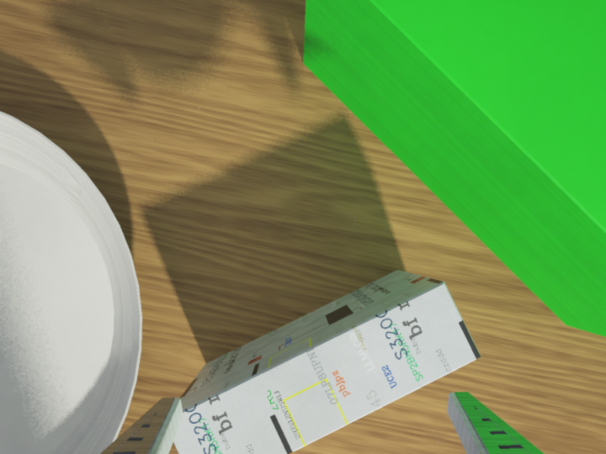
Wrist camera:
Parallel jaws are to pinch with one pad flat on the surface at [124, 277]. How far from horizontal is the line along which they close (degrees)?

45

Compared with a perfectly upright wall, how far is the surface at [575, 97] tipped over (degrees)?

90

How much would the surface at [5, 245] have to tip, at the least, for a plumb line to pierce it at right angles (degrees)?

0

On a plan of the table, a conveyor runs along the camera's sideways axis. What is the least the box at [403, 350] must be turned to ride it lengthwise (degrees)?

26

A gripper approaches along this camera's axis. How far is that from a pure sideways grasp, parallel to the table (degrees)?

87

